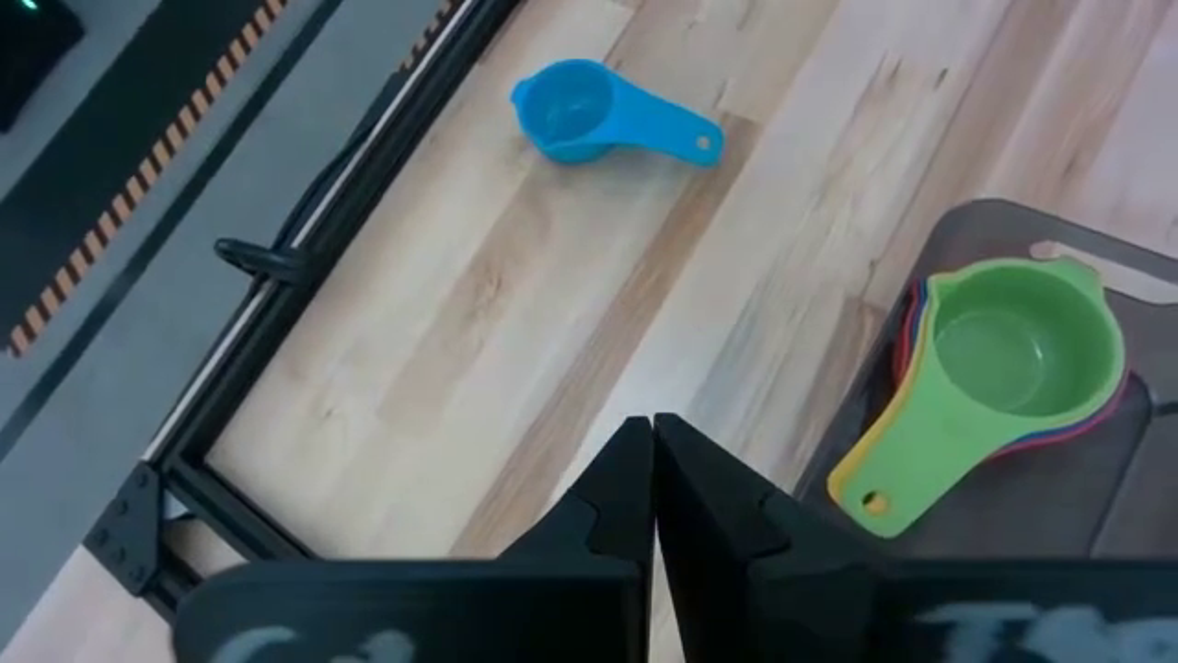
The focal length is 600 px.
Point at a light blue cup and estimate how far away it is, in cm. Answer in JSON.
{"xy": [586, 111], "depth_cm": 40.5}
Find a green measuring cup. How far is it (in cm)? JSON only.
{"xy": [1020, 361], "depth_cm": 27.6}
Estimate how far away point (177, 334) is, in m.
1.512
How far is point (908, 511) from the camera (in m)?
0.248
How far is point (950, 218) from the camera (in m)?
0.333
